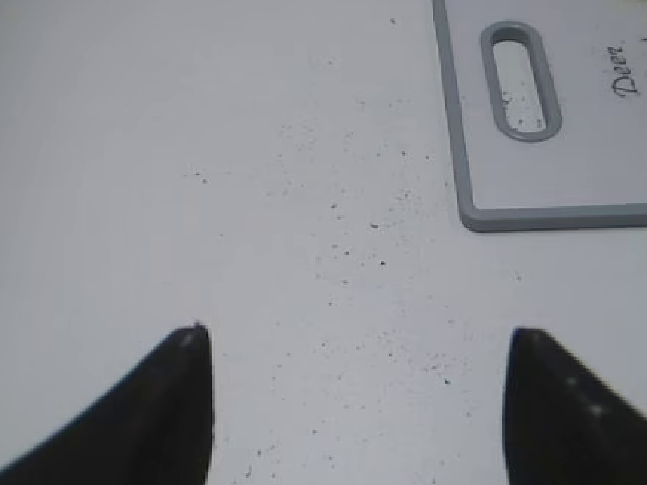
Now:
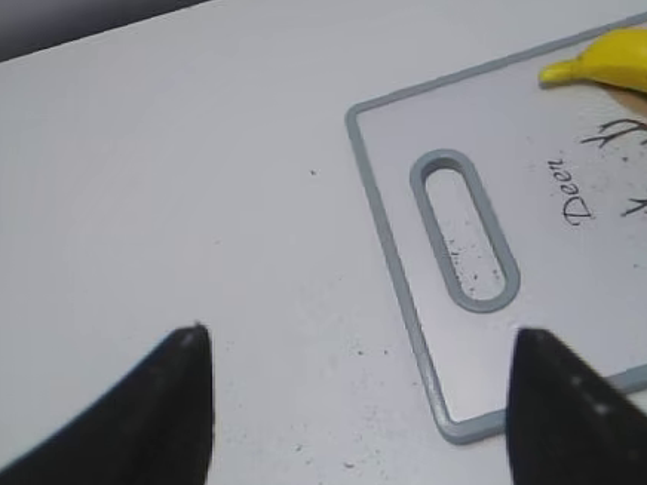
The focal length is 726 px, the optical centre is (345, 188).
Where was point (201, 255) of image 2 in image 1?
[278, 57]
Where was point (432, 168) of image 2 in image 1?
[502, 37]
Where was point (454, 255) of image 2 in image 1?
[505, 102]
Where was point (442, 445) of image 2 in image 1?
[462, 229]
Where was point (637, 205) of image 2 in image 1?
out of view
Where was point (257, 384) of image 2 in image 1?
[306, 156]
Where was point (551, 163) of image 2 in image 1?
[610, 49]
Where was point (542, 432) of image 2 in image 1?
on the gripper
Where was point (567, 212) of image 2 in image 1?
[616, 86]
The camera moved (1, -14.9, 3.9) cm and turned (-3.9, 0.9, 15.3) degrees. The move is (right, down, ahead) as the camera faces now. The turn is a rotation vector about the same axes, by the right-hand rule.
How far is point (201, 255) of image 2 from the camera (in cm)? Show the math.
In image 1: (278, 57)
Lens distortion: small
Corrected for the turn = (278, 57) rotated by (3.9, -0.9, -15.3) degrees = (226, 30)
Parallax in y = 30 - 255 = -225 px
Pixels from centre = 30 - 188 = -158 px
Depth = (focal length * move down - pixels from centre * move ahead) / parallax = (726 * (-14.9) - (-158) * 3.9) / (-225) = (-10817.4 - (-616.2)) / (-225) = -10201.2 / (-225) = 45.3 cm
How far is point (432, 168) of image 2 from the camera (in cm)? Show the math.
In image 1: (502, 37)
Lens distortion: small
Corrected for the turn = (502, 37) rotated by (3.9, -0.9, -15.3) degrees = (440, -50)
Parallax in y = -50 - 168 = -218 px
Pixels from centre = -50 - 188 = -238 px
Depth = (focal length * move down - pixels from centre * move ahead) / parallax = (726 * (-14.9) - (-238) * 3.9) / (-218) = (-10817.4 - (-928.2)) / (-218) = -9889.2 / (-218) = 45.4 cm
